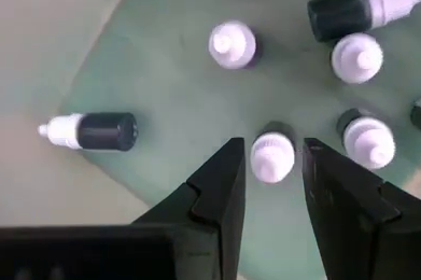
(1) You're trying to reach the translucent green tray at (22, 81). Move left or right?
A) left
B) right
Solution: A)
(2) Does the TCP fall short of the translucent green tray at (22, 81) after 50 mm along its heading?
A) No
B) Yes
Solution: B)
